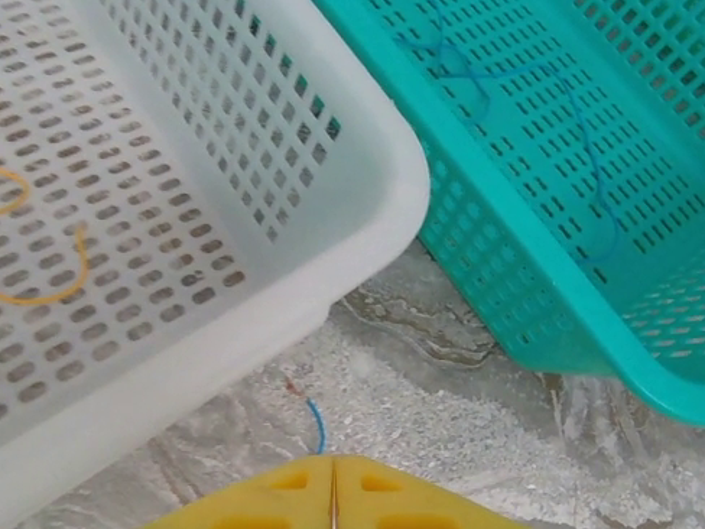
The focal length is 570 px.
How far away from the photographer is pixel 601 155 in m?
0.35

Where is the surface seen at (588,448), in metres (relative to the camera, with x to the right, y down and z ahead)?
(0.113, 0.088, 0.274)

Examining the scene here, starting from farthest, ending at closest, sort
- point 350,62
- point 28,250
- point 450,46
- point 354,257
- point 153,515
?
point 450,46 → point 28,250 → point 153,515 → point 350,62 → point 354,257

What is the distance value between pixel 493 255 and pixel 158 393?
0.14 meters

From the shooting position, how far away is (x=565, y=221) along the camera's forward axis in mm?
322

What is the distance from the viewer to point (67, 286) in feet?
0.78

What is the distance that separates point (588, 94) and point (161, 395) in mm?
337

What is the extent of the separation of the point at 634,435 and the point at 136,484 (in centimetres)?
23.4

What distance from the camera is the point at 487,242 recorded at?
226mm

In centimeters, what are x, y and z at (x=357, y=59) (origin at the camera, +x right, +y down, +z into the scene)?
(0.2, -7.0, 19.6)

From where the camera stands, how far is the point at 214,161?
266mm

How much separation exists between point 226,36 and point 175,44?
1.63 inches

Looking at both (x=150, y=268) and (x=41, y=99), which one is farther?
(x=41, y=99)

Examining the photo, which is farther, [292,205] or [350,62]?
[292,205]

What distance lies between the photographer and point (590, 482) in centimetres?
26.8

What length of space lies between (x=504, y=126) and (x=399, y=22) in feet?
0.30

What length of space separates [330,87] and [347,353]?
0.12m

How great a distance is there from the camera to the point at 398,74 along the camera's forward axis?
19.8cm

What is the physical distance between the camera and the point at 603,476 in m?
0.27

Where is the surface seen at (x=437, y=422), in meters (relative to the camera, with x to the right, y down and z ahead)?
(0.039, 0.073, 0.261)

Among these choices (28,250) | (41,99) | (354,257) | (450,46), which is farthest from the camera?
(450,46)

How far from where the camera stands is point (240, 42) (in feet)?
0.73

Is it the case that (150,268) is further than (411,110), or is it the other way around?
(150,268)
